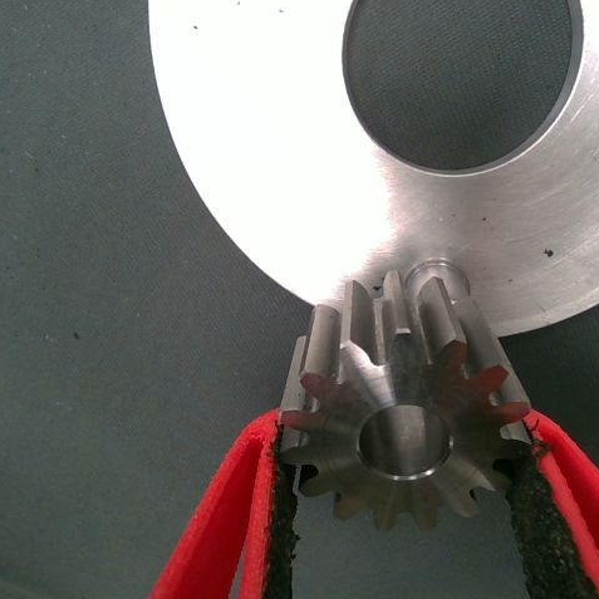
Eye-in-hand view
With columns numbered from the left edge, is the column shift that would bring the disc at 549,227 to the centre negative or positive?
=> negative
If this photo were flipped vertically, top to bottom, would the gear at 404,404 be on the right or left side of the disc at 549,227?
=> left
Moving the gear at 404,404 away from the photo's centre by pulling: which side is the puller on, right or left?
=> right
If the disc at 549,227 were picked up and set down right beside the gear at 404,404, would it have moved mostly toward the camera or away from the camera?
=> toward the camera
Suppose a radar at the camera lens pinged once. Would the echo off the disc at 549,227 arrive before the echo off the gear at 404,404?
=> no
